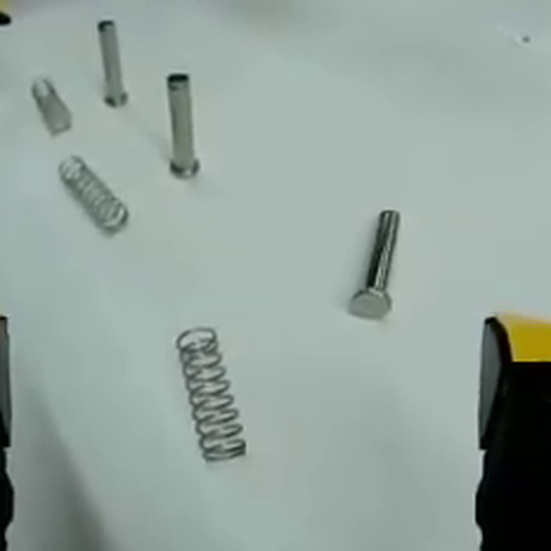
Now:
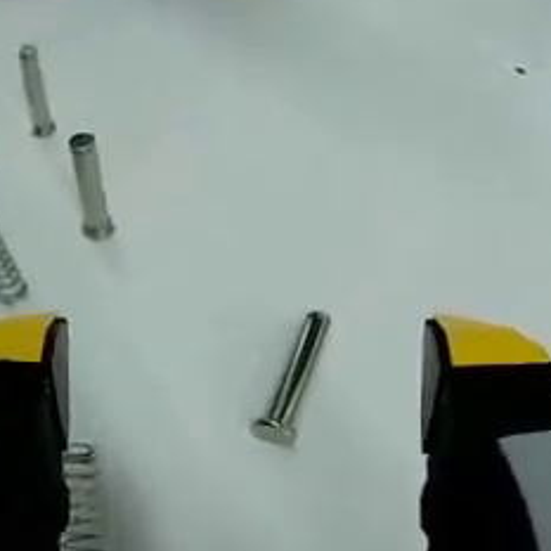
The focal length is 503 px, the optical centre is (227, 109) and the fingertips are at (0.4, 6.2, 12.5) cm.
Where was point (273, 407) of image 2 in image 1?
[367, 279]
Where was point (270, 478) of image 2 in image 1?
[369, 345]
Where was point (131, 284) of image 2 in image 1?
[222, 206]
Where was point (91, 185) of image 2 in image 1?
[183, 123]
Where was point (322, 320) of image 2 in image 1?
[393, 216]
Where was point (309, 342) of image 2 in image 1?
[385, 232]
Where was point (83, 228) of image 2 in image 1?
[172, 168]
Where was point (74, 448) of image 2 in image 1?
[199, 334]
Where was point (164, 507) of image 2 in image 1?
[280, 378]
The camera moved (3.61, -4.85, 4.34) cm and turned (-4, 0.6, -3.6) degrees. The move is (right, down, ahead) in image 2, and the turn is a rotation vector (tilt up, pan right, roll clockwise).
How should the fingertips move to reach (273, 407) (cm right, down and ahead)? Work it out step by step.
Match in image 1: (367, 279)
Lens distortion: too large to triangulate
Estimated depth ≈ 16.7 cm
Right of the camera ≈ 1.7 cm
Down from the camera ≈ 11.4 cm
Offset = (right, down, depth) - fingertips = (1.7, 11.4, 16.7) - (0.4, 6.2, 12.5) = (1.3, 5.2, 4.2) cm
Would closing now pinch that exact spot? no
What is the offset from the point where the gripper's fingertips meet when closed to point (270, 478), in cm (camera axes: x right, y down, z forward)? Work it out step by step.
Match in image 1: (369, 345)
Lens distortion: too large to triangulate
Estimated depth ≈ 14.6 cm
Right of the camera ≈ 1.6 cm
Down from the camera ≈ 13.4 cm
Offset = (right, down, depth) - fingertips = (1.6, 13.4, 14.6) - (0.4, 6.2, 12.5) = (1.2, 7.2, 2.1) cm
Would closing now pinch that exact spot? no
